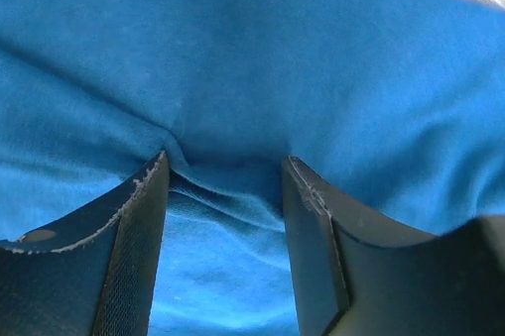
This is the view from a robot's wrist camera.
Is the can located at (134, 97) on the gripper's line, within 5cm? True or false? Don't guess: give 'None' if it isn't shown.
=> None
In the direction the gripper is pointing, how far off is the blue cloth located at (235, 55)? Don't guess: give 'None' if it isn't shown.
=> around 2cm
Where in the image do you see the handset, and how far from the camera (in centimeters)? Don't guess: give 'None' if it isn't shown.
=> None
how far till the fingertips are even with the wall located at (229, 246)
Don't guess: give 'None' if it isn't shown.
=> None
